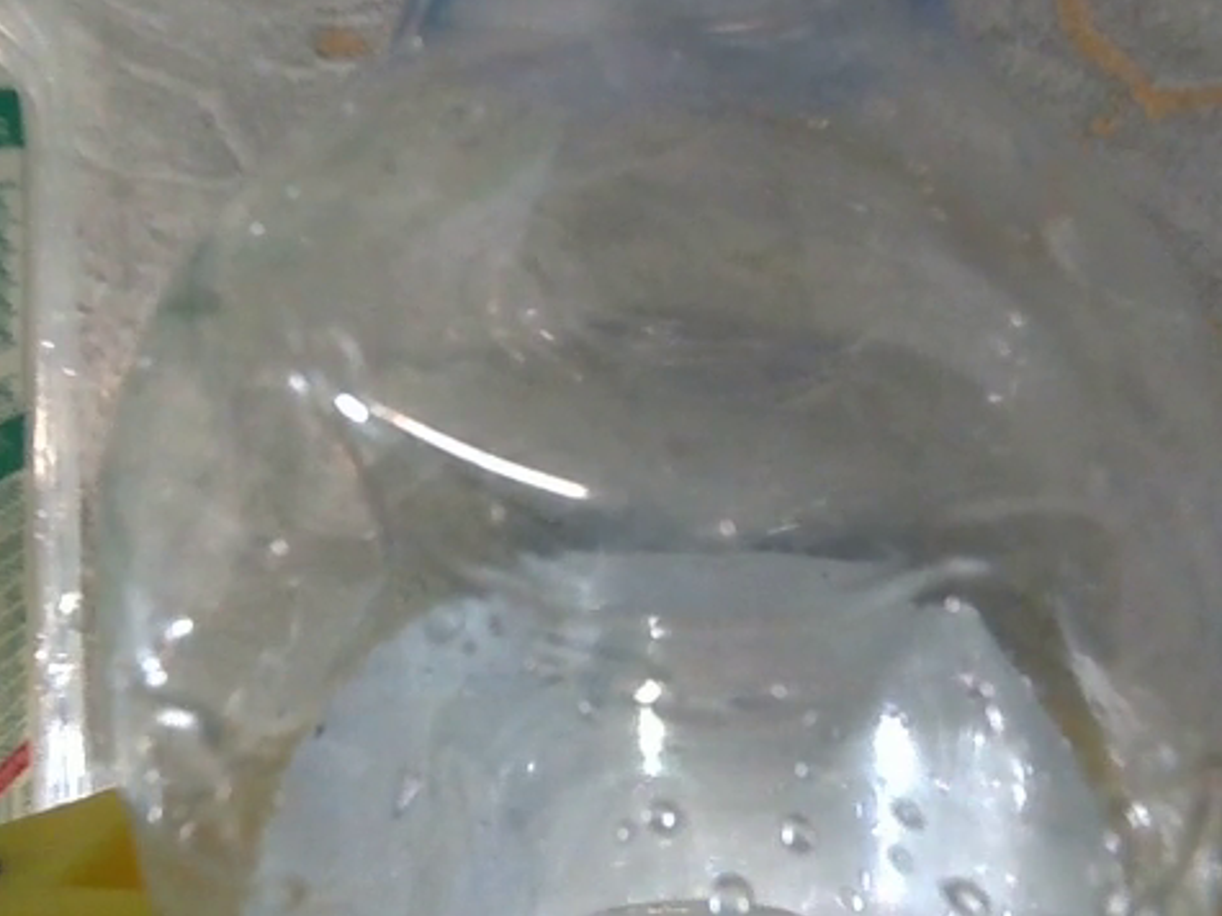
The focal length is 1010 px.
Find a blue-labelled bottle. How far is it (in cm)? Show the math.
Location: (675, 521)
Opposite edges: (140, 365), (1205, 365)
Apparent span = 1205 - 140 = 1065 px
Real span ~ 9.6 cm
Depth = focal length * real span / apparent span = 1010 * 9.6 / 1065 = 9.1 cm
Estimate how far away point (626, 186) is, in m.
0.084
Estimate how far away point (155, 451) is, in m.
0.097
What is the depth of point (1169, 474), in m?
0.088
